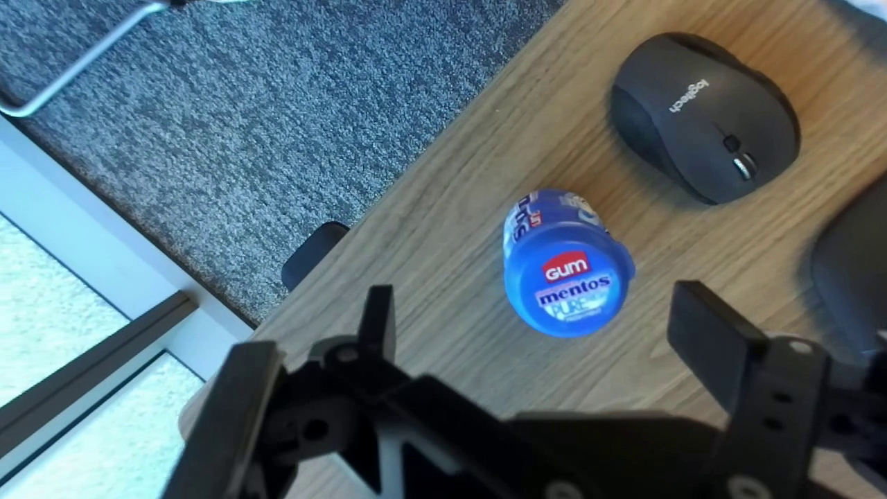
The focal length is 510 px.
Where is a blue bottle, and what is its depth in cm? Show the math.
Position in the image: (568, 262)
Edge pixels: (512, 305), (604, 227)
Apparent size = sqrt((604 - 512)^2 + (305 - 227)^2) = 121 px
Actual size ≈ 5.5 cm
Distance = focal length * actual size / apparent size = 510 * 5.5 / 121 = 23.2 cm
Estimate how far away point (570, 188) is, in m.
0.310
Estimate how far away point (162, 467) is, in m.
1.262
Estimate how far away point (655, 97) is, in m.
0.263
